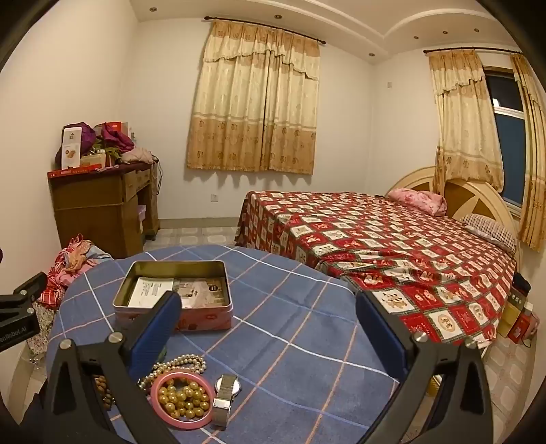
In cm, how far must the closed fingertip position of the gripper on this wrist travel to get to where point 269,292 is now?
30.2

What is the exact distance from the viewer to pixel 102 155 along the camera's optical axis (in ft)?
3.347

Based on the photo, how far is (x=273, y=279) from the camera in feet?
1.507

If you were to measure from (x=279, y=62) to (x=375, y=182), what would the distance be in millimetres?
2103

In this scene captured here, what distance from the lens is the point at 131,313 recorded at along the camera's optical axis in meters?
0.258

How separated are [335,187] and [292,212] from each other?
6.700ft

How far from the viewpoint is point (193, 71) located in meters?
1.745

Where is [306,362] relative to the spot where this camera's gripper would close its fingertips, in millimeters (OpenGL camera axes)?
(56, -149, -126)

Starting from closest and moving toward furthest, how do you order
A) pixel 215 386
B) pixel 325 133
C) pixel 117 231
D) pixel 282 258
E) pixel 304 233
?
pixel 215 386 → pixel 282 258 → pixel 304 233 → pixel 117 231 → pixel 325 133

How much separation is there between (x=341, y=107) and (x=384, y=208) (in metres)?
1.793

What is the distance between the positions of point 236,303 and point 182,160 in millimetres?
2160

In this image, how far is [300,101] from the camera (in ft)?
7.140

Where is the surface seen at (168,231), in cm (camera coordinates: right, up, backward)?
(-113.3, 2.1, -223.5)

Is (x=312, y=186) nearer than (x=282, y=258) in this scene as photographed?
No

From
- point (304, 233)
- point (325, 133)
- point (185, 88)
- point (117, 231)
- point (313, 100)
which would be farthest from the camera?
point (325, 133)

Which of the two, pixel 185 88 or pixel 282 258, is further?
pixel 185 88

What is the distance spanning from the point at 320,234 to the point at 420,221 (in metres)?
1.018

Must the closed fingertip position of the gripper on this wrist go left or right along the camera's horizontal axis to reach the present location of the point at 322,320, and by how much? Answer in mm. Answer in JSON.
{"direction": "right", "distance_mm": 98}

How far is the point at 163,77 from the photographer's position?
1.656 m

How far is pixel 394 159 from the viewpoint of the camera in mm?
2316

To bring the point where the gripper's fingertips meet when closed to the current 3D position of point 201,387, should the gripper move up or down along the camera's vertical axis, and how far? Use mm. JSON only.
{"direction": "down", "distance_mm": 152}

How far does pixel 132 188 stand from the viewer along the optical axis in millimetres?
1184

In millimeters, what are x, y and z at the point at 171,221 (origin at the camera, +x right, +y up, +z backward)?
(-1124, 139, -2306)

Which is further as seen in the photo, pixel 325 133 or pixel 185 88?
pixel 325 133

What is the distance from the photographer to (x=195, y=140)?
2016 mm

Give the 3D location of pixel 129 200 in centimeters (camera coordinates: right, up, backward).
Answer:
(-90.0, 21.4, -115.1)

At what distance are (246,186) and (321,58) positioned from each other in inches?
84.12
